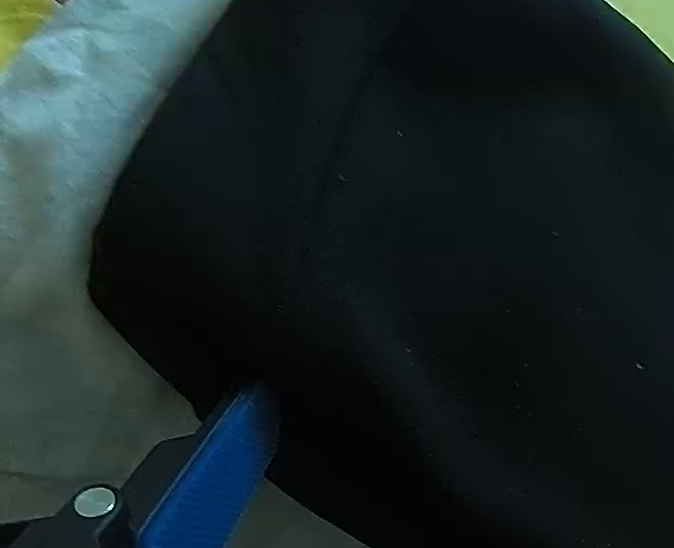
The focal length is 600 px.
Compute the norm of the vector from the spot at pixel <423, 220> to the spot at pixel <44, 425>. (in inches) Around 4.1 inches
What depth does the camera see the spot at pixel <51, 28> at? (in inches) Around 4.9 inches
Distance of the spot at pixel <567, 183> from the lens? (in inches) Around 6.2 inches
